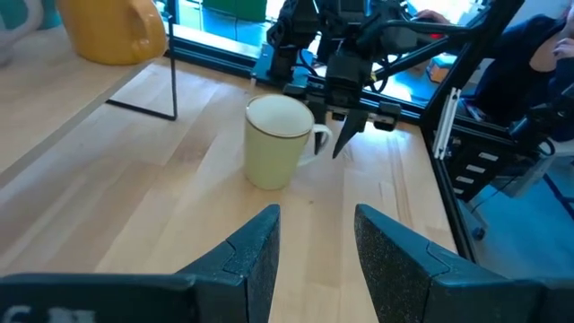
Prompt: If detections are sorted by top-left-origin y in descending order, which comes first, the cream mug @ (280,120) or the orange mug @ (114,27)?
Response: The cream mug

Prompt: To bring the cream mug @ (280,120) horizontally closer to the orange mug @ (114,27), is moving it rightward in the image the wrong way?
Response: Yes

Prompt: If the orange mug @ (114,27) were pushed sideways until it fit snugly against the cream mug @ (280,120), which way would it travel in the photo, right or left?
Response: Right

